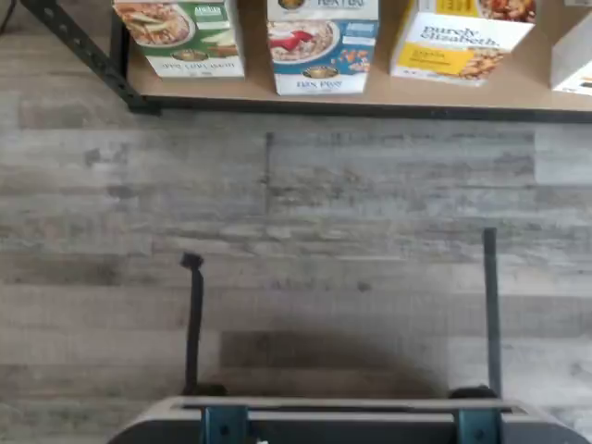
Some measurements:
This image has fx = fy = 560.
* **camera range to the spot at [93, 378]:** 87cm.
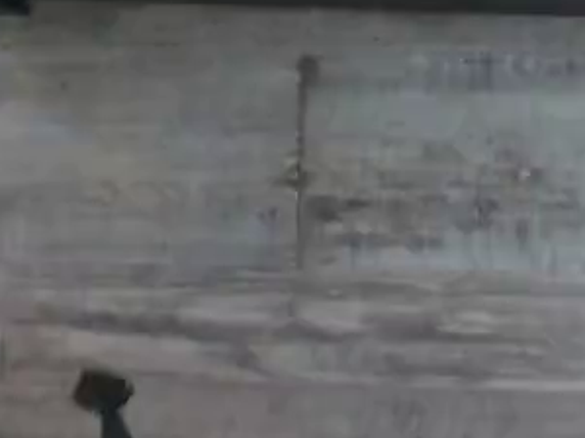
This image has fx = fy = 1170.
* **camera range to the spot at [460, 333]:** 71cm.
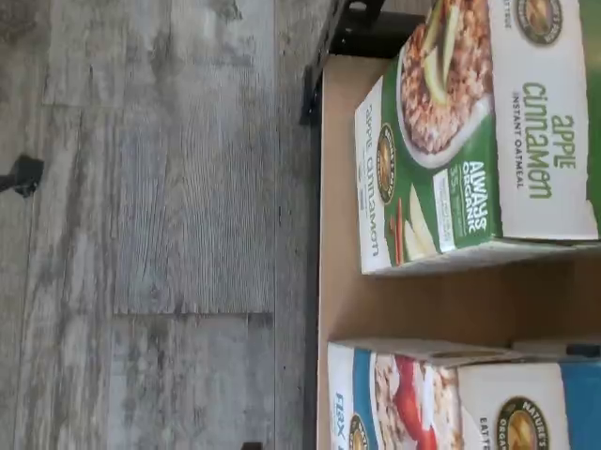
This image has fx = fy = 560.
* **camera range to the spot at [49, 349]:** 46cm.
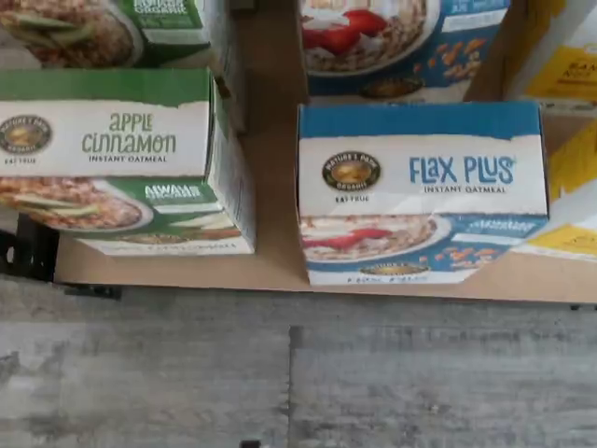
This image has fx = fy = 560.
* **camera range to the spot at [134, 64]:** 39cm.
